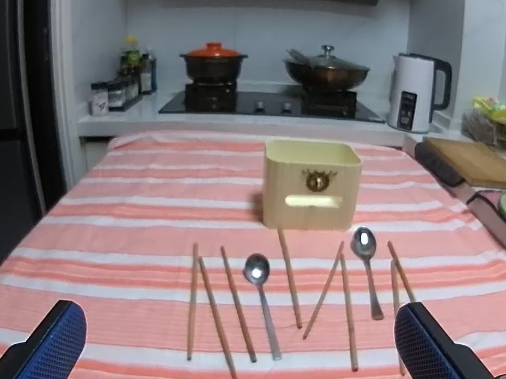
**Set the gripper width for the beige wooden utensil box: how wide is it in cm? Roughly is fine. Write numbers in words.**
sixteen centimetres

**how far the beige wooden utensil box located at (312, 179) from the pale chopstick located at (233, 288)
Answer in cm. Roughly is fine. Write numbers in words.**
twenty-two centimetres

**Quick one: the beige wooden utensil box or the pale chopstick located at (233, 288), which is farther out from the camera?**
the beige wooden utensil box

